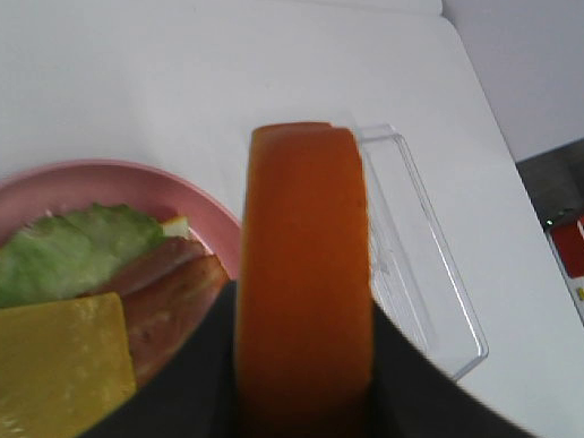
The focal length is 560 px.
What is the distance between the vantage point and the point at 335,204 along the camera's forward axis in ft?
0.28

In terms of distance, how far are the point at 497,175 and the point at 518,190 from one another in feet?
0.14

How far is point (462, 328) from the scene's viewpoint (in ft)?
1.66

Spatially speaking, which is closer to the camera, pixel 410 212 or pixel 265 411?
pixel 265 411

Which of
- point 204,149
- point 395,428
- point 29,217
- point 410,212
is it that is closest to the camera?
point 395,428

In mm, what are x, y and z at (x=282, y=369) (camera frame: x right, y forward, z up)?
(-1, 81, -21)

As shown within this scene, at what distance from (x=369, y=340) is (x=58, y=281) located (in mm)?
212

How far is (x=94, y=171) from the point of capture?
0.29 metres

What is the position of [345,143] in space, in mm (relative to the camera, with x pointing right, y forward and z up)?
(9, 92, 13)

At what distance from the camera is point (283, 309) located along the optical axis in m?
0.08

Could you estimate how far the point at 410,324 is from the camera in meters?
0.46

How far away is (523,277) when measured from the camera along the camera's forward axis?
609 millimetres

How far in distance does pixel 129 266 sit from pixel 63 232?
3.6 centimetres

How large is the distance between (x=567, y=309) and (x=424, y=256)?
0.25m

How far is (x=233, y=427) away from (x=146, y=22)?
0.35 metres

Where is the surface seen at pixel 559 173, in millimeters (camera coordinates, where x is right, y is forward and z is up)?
(1234, 2592, 211)

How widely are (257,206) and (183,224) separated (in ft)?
0.82

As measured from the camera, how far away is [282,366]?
3.17 inches

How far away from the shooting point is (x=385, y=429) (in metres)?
0.07

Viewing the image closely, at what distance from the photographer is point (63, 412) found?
0.792 ft

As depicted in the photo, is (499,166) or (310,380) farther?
(499,166)

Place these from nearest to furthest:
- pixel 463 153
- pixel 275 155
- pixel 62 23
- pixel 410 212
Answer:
pixel 275 155 < pixel 62 23 < pixel 410 212 < pixel 463 153

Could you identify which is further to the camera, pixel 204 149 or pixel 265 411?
pixel 204 149
